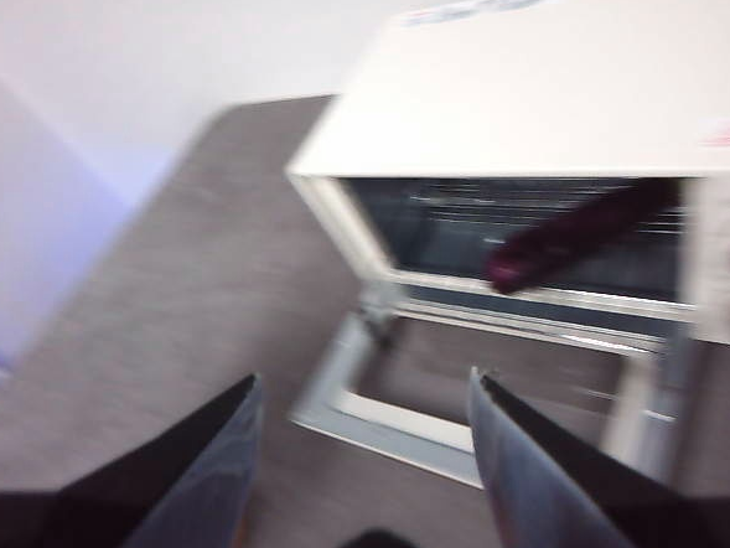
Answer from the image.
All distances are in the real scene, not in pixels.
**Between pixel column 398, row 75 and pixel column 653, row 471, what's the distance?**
Roughly 364 millimeters

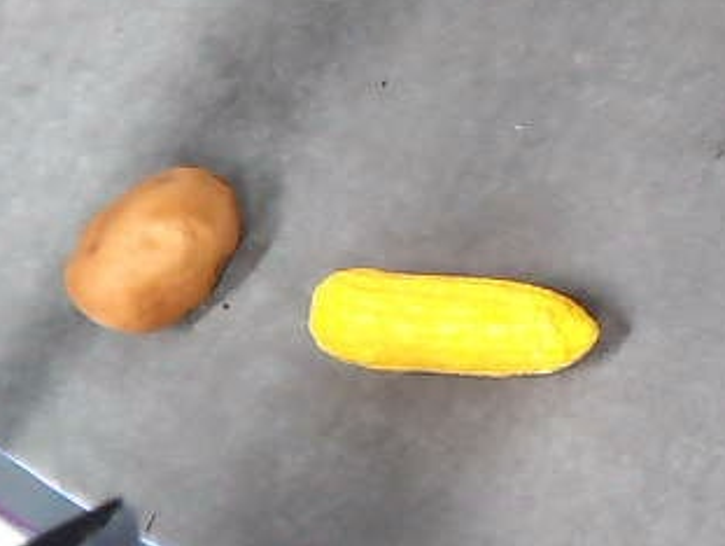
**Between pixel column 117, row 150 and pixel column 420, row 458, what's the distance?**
Roughly 296 millimeters

